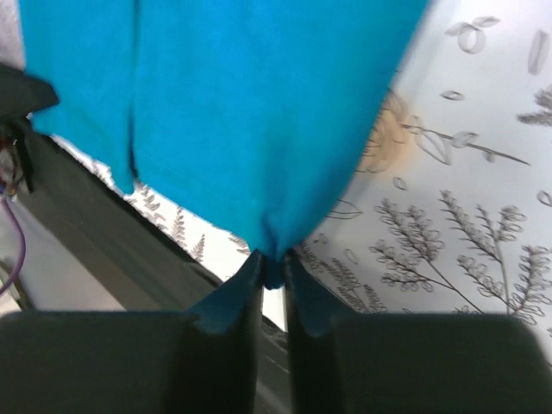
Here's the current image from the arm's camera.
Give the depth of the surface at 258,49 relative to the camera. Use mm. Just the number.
113
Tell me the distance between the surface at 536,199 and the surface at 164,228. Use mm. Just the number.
184
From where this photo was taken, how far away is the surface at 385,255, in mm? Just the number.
122
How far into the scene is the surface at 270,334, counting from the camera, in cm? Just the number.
19.1
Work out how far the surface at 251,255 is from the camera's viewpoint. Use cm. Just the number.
13.5
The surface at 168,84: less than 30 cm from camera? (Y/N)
Y
